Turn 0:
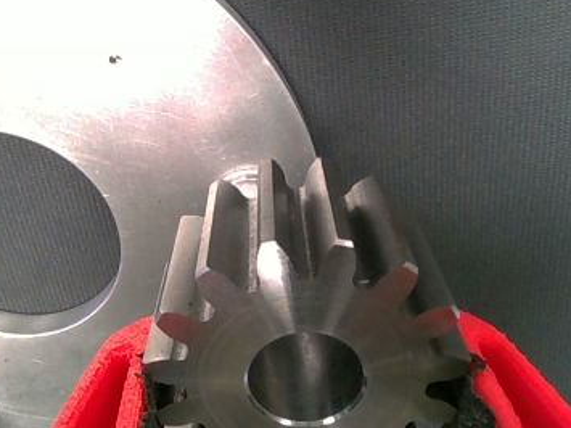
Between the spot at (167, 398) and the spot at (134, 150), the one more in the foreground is the spot at (167, 398).
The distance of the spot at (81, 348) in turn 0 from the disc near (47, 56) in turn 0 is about 6.8 centimetres.
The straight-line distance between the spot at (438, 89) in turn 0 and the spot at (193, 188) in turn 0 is 5.2 centimetres.
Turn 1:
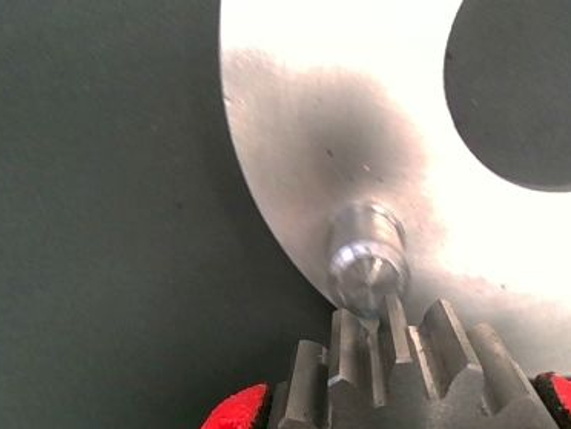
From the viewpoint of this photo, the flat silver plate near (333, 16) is 11.1 centimetres away.
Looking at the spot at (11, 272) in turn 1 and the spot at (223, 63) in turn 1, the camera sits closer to the spot at (223, 63) in turn 1.
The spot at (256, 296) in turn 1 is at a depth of 13.5 centimetres.
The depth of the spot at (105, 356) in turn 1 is 14.3 centimetres.
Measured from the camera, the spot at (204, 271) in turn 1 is 13.4 centimetres away.
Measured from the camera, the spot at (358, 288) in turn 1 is 9.5 centimetres away.
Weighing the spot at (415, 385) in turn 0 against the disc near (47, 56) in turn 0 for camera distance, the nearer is the spot at (415, 385) in turn 0.
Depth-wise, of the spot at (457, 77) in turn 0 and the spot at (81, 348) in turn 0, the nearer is the spot at (457, 77) in turn 0.
